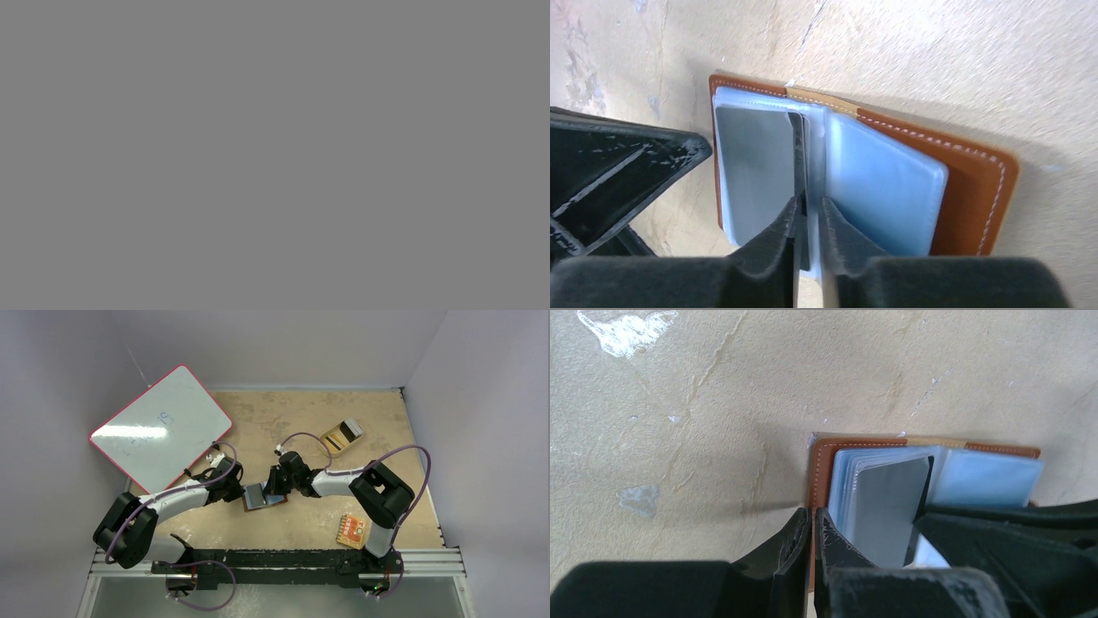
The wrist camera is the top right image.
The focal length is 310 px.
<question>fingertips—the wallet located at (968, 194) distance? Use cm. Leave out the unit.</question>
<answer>7.0</answer>
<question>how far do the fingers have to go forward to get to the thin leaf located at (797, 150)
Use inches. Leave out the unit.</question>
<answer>0.5</answer>
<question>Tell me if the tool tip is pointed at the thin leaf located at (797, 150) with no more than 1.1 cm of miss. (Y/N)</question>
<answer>N.</answer>
